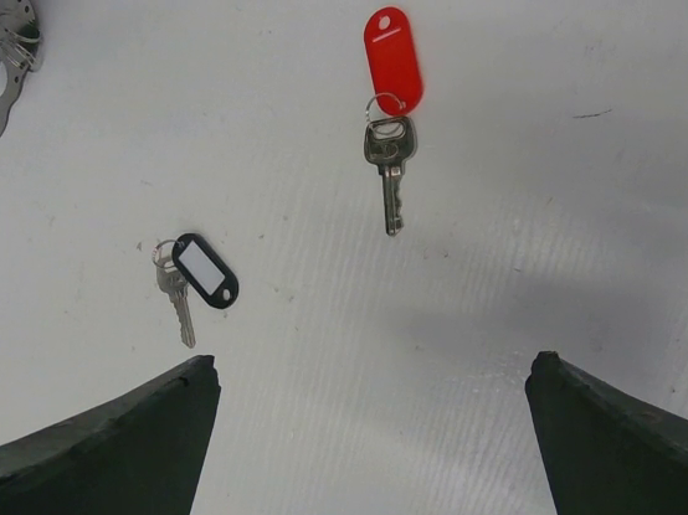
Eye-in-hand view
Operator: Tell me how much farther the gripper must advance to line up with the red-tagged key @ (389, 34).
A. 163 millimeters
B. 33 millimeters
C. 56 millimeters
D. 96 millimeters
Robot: A
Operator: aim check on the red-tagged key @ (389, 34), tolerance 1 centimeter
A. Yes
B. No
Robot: B
